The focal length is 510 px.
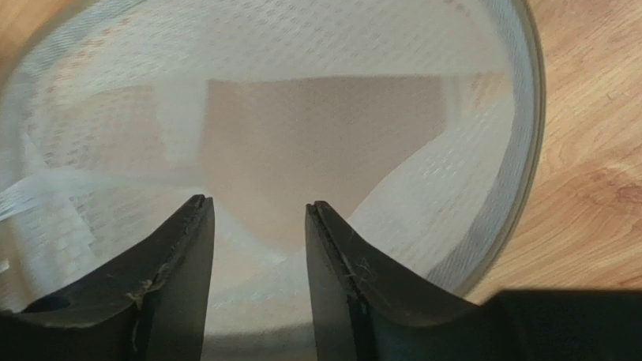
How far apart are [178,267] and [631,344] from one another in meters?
0.072

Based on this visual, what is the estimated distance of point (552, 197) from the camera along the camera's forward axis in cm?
27.0

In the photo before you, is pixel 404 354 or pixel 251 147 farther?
pixel 251 147

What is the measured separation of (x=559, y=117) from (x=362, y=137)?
9.4 cm

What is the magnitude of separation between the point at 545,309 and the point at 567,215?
0.259m

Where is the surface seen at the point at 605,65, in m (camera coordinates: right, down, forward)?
(0.124, -0.051, 0.237)

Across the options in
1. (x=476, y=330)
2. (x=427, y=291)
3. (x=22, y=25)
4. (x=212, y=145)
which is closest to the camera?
(x=476, y=330)

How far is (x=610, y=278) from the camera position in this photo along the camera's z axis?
27.9 cm

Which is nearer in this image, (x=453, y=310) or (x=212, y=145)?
(x=453, y=310)

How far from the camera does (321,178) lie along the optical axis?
0.243 metres

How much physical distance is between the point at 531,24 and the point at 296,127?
0.364 feet

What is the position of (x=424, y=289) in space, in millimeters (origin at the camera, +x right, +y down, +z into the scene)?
(16, 17, 83)

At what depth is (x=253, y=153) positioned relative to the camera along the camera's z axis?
0.242 meters

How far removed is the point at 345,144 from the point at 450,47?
6.2 cm

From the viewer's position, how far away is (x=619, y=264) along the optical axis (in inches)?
10.80

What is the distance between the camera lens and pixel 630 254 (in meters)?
0.271

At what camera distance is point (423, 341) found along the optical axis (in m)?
0.043

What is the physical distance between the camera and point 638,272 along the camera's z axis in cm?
27.4

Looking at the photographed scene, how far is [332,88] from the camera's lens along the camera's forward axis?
23.4cm

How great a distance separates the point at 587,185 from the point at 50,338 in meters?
0.267

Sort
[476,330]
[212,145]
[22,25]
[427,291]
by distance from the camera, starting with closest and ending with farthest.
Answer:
1. [476,330]
2. [427,291]
3. [212,145]
4. [22,25]

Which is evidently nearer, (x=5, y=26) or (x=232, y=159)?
(x=232, y=159)

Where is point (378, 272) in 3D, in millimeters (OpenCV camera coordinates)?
(9, 15, 90)
